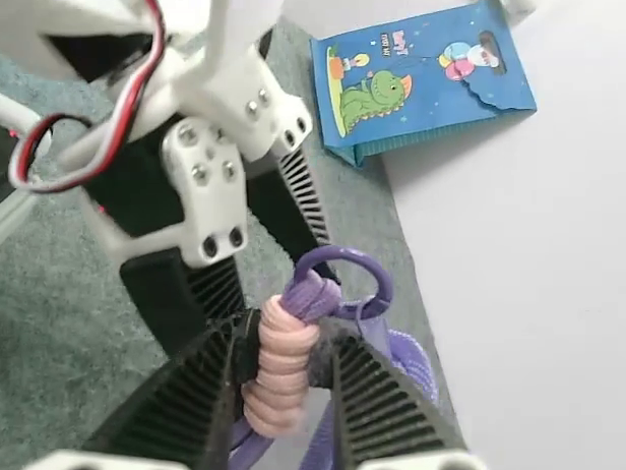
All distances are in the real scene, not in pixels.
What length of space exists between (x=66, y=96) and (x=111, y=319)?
17.9 cm

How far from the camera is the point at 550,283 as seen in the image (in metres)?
0.513

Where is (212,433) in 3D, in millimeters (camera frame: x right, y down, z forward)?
(-19, 37, 86)

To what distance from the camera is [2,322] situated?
0.845 feet

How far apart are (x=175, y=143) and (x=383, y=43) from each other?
1.975 feet

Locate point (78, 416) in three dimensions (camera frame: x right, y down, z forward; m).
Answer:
(-0.134, 0.104, 0.265)

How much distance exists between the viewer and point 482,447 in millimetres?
524

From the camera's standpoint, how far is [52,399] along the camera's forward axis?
25.9 cm

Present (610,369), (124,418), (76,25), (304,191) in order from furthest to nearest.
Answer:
(610,369) > (304,191) > (76,25) > (124,418)

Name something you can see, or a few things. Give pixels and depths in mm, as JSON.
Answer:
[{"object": "white wall", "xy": [553, 299], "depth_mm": 506}]

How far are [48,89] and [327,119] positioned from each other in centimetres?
34.7

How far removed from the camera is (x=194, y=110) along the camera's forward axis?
0.121 m

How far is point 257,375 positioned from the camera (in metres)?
0.117

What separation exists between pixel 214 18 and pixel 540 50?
602 millimetres

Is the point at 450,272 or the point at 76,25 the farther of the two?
the point at 450,272

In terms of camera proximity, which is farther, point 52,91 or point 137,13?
point 52,91

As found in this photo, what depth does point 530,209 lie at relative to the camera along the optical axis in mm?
546

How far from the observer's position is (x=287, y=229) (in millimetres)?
172
